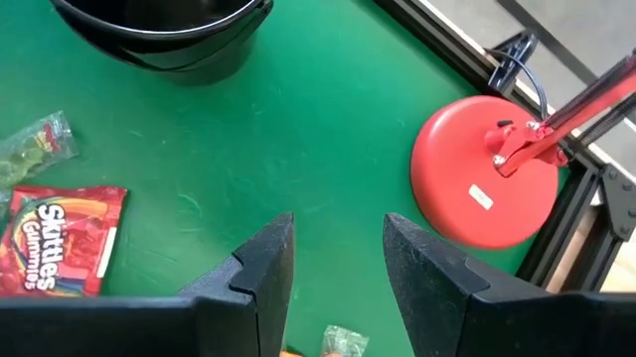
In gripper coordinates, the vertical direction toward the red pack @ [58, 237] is down.
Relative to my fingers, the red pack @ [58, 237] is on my left.
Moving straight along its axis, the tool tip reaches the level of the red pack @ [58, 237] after 4.4 inches.
